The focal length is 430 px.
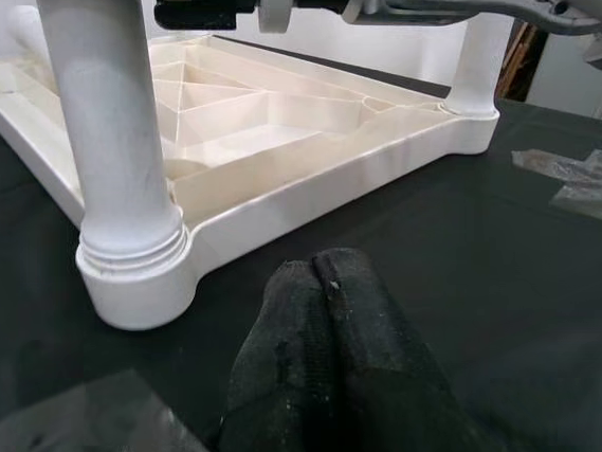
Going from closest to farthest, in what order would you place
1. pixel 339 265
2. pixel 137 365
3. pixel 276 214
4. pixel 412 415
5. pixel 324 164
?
pixel 412 415 < pixel 339 265 < pixel 137 365 < pixel 276 214 < pixel 324 164

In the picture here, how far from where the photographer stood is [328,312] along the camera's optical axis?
0.234 feet

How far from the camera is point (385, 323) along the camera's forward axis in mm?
67

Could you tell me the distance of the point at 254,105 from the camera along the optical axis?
0.300 meters

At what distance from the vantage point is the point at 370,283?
3.00 inches

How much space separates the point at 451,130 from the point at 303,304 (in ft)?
0.816

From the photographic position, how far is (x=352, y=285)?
0.075 metres

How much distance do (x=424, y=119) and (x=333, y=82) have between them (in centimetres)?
7.8

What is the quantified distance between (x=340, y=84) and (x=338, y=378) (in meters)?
0.293

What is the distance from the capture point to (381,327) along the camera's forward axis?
0.066m

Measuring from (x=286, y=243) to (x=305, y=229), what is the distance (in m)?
0.016

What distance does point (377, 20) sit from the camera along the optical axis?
115 millimetres

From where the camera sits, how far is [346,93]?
12.18 inches

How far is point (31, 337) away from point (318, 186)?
0.130 metres

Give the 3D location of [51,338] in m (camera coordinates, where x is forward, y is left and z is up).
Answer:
(0.145, 0.085, -0.038)

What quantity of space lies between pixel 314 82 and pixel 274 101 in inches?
1.66

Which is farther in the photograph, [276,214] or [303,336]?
[276,214]

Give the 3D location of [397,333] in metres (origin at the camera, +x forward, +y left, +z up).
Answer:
(0.066, -0.014, -0.016)

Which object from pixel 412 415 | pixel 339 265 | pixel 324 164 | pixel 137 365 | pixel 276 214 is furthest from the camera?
pixel 324 164

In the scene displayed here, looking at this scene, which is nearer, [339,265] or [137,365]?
[339,265]

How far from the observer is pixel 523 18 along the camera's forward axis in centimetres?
12.6

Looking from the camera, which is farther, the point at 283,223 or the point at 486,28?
the point at 486,28

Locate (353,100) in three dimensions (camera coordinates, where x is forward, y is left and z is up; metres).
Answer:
(0.306, -0.037, 0.089)
